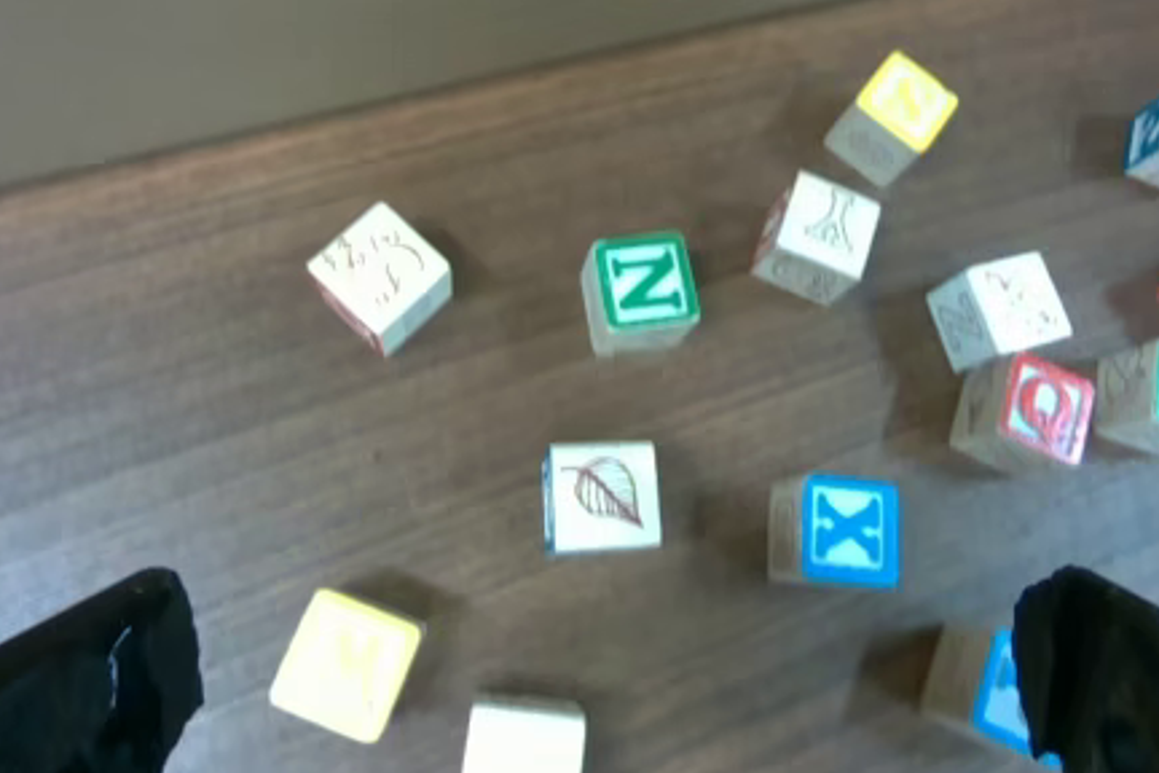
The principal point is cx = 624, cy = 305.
> Locate the red leaf drawing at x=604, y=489 in 3D relative to the camera. Output x, y, z in m, where the axes are x right, y down, z forward.
(-0.005, 0.052, 0.246)
